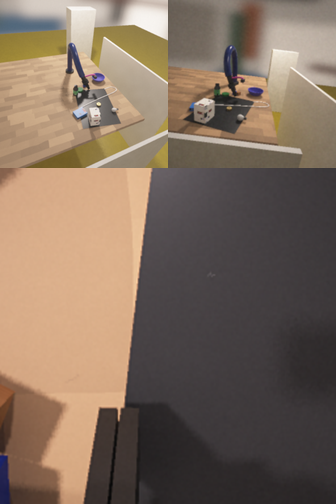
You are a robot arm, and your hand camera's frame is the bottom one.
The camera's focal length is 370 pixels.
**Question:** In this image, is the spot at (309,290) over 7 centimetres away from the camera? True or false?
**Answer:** True.

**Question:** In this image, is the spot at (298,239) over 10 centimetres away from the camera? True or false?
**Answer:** True.

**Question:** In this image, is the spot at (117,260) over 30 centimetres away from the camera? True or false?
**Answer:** False.

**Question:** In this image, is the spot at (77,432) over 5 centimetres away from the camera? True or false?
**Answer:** True.

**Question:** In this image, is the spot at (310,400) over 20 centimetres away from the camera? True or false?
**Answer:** False.

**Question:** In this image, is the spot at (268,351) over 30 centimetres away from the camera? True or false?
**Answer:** False.

